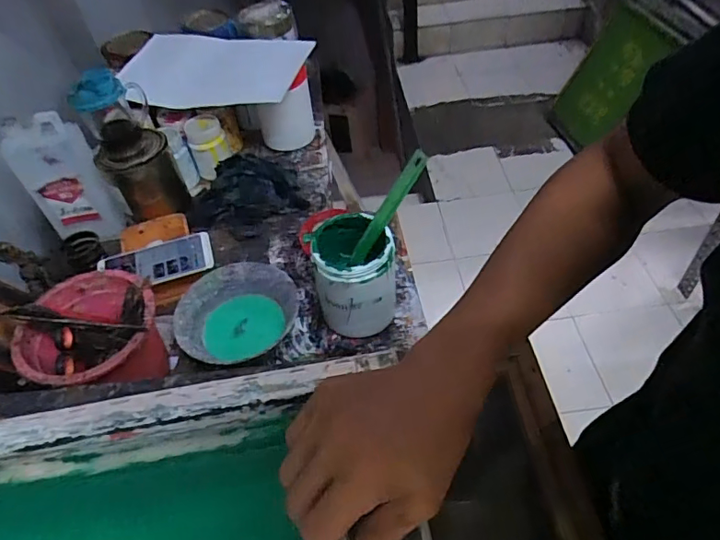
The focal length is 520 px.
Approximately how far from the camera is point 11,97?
3.019 ft

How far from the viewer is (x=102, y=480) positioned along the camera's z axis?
404 millimetres

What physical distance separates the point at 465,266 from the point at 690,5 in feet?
4.001

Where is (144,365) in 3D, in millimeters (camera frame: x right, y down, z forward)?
(-235, 104, 562)

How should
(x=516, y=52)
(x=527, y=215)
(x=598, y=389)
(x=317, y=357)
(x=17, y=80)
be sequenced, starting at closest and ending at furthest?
(x=527, y=215) < (x=317, y=357) < (x=17, y=80) < (x=598, y=389) < (x=516, y=52)

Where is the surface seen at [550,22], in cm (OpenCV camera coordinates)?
(94.3, -122.6, 255.7)

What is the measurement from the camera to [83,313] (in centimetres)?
63.4

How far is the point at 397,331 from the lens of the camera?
0.686m

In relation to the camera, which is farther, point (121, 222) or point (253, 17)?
point (253, 17)

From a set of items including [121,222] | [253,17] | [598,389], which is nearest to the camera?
[121,222]

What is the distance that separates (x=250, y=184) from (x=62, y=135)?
0.271 meters

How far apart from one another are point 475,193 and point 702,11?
3.312ft

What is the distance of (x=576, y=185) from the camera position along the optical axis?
14.79 inches

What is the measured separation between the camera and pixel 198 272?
711 millimetres

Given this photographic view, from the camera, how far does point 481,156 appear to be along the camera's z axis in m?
2.117

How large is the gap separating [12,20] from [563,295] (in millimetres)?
963

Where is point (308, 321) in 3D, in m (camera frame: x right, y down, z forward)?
(-0.070, 0.070, 0.706)

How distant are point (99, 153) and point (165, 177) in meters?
0.095

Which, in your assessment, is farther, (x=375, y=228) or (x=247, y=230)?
(x=247, y=230)

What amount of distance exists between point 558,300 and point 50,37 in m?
0.994

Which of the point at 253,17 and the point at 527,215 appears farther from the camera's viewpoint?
the point at 253,17

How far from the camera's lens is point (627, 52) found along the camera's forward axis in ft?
6.147

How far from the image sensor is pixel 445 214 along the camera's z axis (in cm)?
193.7
